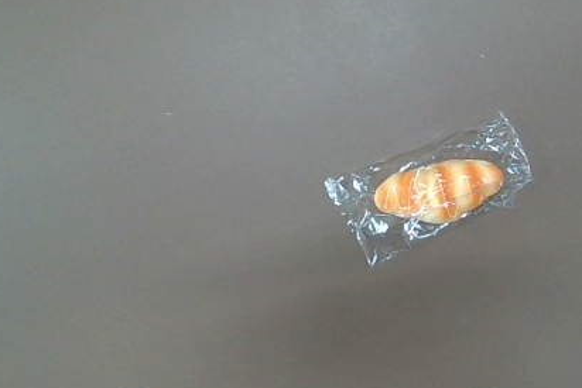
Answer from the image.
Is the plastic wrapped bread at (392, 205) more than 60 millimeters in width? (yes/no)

yes

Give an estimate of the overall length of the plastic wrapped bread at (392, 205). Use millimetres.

200

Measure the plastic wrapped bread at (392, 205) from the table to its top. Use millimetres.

20

